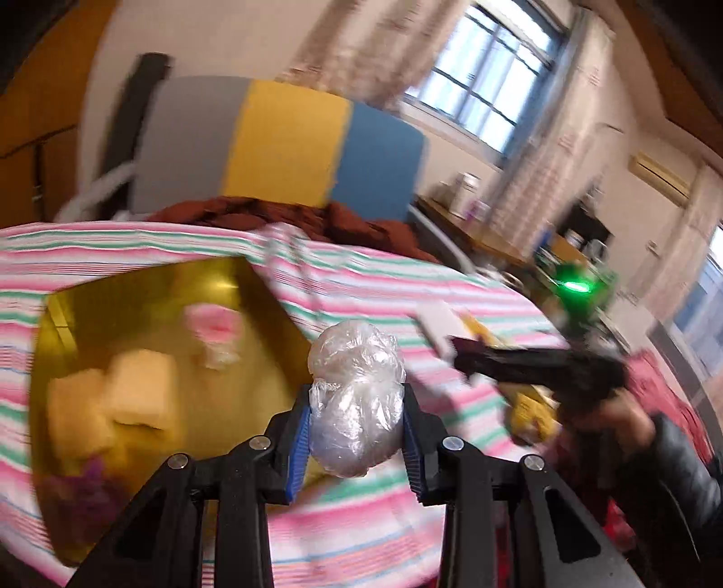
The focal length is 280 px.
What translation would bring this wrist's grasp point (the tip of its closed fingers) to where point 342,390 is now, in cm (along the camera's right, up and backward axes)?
(-0.4, 0.6, 2.7)

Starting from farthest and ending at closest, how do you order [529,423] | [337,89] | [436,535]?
[337,89], [529,423], [436,535]

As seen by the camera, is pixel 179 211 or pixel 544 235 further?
pixel 544 235

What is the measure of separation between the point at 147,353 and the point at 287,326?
0.462 feet

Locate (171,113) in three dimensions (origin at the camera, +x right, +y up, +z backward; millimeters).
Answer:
(-637, 700, -607)

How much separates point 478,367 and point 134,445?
0.33 meters

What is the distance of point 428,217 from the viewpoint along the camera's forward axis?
1306 millimetres

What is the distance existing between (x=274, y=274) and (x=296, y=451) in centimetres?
34.2

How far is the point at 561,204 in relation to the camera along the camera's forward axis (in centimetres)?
174.3

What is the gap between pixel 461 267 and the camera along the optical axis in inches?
32.97

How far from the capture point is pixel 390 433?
0.10 metres

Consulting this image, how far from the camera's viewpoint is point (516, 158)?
1.33 metres

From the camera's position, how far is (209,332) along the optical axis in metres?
0.21

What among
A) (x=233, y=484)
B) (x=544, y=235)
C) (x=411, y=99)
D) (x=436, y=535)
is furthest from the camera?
(x=544, y=235)

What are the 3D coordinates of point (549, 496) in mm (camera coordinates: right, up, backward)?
(53, -49, -49)

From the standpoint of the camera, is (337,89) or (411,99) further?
(411,99)

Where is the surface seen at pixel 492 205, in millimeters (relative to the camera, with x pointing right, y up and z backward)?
(871, 700, -1513)

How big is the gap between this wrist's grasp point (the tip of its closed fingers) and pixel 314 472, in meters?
0.13

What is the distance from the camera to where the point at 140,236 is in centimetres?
35.3

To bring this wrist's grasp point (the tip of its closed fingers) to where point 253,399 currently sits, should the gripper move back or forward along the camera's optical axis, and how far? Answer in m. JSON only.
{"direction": "forward", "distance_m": 0.111}

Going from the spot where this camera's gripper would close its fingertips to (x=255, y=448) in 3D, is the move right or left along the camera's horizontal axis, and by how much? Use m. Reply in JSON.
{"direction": "left", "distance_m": 0.029}

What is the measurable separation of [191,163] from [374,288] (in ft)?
2.65

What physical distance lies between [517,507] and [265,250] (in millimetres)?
475

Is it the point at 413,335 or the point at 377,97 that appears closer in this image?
the point at 413,335

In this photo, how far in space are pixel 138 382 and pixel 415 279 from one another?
51.5 centimetres

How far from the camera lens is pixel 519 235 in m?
1.49

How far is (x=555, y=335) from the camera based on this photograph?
68.4cm
